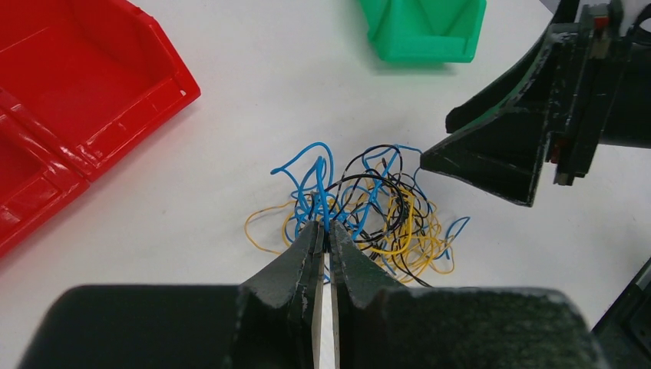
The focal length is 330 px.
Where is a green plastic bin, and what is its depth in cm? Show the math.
Pixel: (421, 38)
Endpoints: (368, 31), (480, 31)
Apparent size = 480 - 368 = 112 px
Physical size ≈ 13.3 cm
Depth = focal length · physical size / apparent size = 330 · 13.3 / 112 = 39.2 cm
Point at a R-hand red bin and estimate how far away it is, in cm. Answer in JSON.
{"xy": [98, 82], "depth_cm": 31.2}
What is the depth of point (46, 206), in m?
0.23
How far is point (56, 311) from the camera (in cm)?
3.2
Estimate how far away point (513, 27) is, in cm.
51.7
